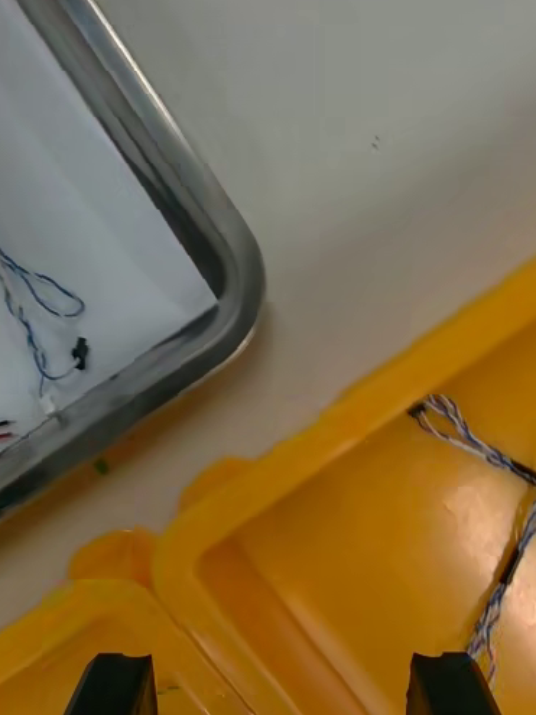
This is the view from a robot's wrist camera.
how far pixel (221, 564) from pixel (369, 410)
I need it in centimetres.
9.3 cm
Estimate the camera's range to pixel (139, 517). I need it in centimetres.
26.2 cm
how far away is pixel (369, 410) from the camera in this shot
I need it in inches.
7.9 in
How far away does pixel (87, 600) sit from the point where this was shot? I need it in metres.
0.196 m
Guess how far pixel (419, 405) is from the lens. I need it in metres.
0.264 m
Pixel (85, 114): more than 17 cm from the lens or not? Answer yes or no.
Yes
